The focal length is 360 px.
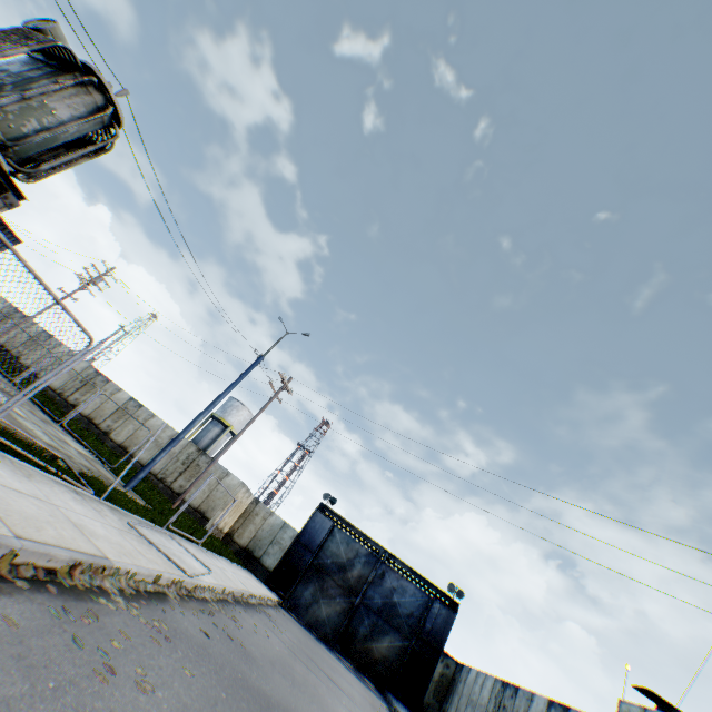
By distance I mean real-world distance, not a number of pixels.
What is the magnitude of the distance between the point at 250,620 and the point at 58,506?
730 cm

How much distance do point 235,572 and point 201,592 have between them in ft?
28.4

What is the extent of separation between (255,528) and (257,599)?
390 inches

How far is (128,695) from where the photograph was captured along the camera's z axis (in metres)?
3.18

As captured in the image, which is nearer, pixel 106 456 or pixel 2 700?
pixel 2 700

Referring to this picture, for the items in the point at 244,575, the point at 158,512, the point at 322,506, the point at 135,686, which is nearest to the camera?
the point at 135,686

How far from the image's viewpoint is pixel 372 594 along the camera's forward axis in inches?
902

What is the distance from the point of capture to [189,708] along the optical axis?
3.74 meters

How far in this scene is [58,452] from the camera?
32.7 feet

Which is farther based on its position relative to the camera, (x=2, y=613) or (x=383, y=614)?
(x=383, y=614)

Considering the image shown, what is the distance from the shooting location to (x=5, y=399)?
36.8ft

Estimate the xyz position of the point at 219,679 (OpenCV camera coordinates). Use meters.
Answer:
(-1.91, 4.52, 4.98)

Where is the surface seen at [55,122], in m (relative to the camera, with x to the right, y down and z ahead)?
(-6.60, -5.11, 7.81)

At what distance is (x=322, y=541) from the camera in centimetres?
2444

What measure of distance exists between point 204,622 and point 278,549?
62.7 feet

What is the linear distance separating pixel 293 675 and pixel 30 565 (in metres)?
7.08

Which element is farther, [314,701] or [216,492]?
[216,492]

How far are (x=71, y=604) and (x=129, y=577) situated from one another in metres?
2.07

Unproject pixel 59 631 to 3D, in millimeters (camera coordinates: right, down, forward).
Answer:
(-2723, 2529, 3270)

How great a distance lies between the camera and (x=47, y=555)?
157 inches

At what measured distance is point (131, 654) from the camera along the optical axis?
3838 millimetres

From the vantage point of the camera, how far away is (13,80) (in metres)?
7.67

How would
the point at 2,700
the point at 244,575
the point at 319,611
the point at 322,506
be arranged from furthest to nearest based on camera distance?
the point at 322,506 > the point at 319,611 > the point at 244,575 > the point at 2,700
